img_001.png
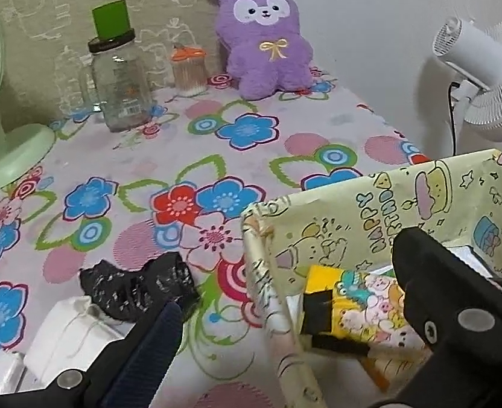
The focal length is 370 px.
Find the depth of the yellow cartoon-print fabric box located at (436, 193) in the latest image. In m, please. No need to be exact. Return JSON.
{"estimate_m": 0.23}
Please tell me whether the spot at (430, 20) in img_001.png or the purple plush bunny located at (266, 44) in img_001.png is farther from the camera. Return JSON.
{"estimate": "spot at (430, 20) in img_001.png"}
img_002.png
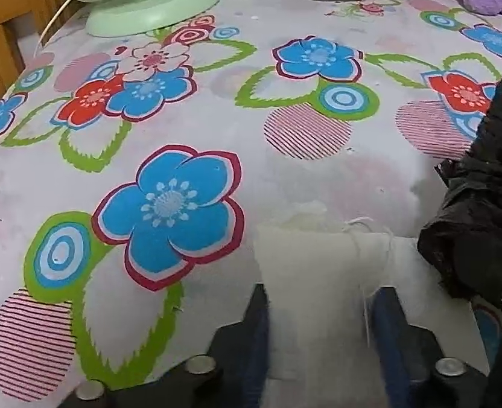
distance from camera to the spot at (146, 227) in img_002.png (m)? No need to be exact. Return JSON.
{"estimate_m": 0.19}
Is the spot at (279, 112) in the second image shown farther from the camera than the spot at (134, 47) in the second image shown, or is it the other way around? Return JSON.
{"estimate": "spot at (134, 47) in the second image shown"}
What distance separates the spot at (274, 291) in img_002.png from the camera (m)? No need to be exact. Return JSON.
{"estimate_m": 0.12}
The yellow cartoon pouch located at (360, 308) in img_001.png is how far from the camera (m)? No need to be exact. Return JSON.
{"estimate_m": 0.20}
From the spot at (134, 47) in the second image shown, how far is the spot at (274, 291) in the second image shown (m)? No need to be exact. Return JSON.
{"estimate_m": 0.31}
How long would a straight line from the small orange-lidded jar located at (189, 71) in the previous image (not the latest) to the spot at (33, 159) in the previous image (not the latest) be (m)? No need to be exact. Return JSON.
{"estimate_m": 0.29}
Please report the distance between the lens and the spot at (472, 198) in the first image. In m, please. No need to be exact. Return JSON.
{"estimate_m": 0.25}
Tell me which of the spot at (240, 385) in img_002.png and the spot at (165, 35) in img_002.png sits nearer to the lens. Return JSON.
{"estimate": "spot at (240, 385) in img_002.png"}
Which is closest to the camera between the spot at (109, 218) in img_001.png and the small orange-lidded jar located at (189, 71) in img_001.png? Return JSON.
{"estimate": "spot at (109, 218) in img_001.png"}
